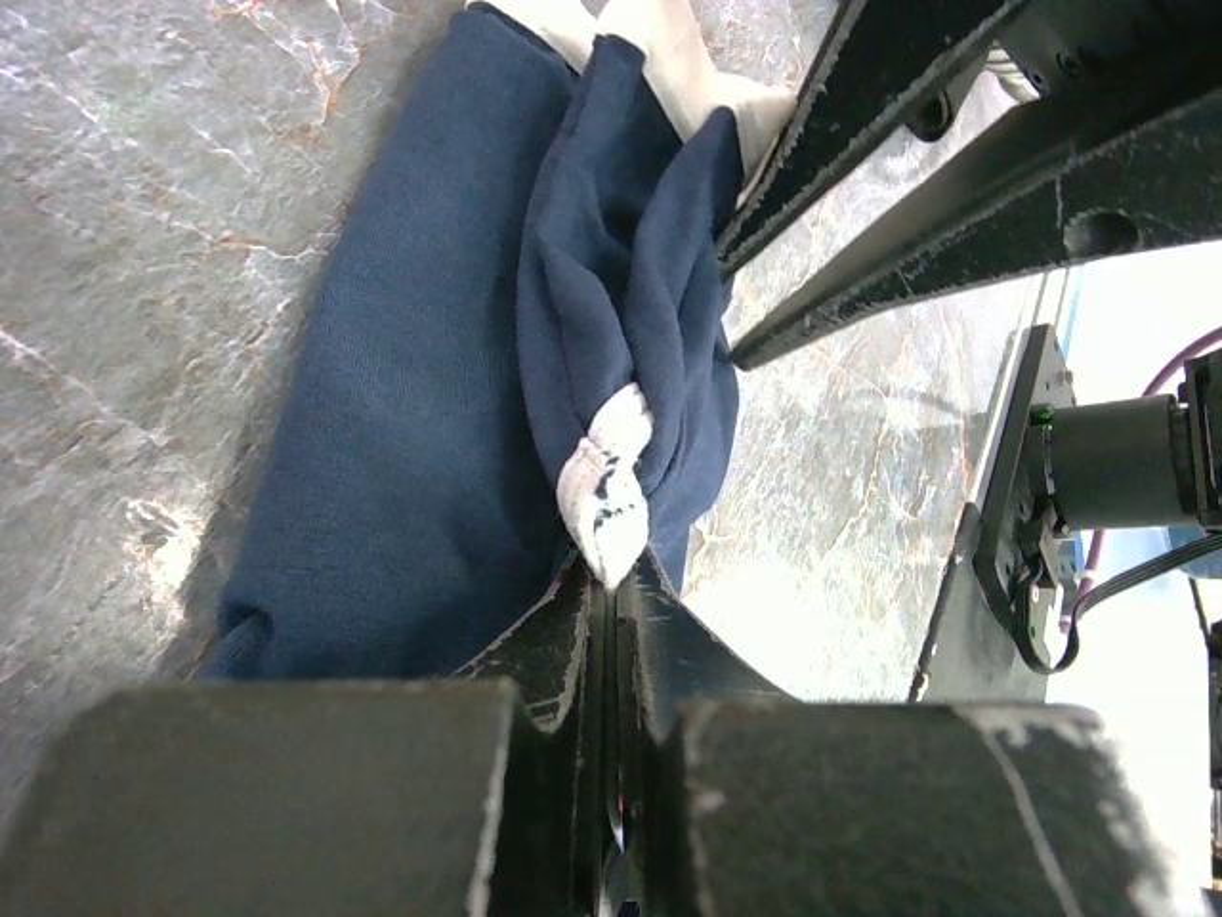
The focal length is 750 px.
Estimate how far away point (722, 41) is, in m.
0.219
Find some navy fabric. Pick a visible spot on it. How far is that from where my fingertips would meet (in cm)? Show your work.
Where the fingertips would meet: pixel (613, 555), depth ≈ 14.9 cm
Navy fabric: pixel (621, 291), depth ≈ 13.6 cm
Forward = object depth - fingertip depth = 13.6 - 14.9 = -1.3 cm
Right of the fingertips ≈ 0.2 cm
Down from the fingertips ≈ -5.0 cm
Total distance = √(forward² + right² + down²) = √((-1.3)² + 0.2² + (-5.0)²) = 5.2 cm
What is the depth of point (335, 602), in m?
0.107
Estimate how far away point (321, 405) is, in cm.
11.1
